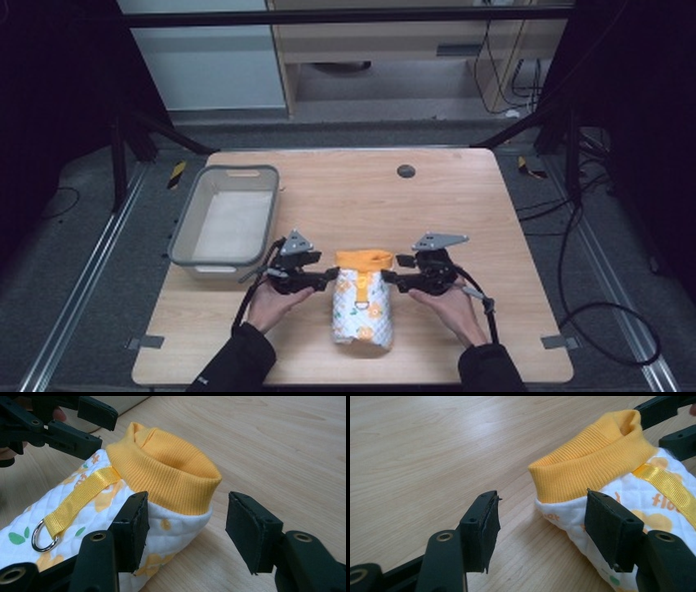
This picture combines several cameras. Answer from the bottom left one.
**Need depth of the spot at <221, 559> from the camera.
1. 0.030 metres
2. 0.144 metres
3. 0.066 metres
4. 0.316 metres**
2

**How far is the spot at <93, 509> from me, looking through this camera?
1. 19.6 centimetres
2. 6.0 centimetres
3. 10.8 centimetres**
3

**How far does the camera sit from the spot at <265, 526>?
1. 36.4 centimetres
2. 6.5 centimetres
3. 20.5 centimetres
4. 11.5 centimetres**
2

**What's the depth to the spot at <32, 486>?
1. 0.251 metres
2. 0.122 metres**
1

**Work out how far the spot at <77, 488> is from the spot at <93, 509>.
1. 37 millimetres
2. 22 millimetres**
2

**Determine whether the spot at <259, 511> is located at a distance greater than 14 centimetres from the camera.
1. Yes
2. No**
2

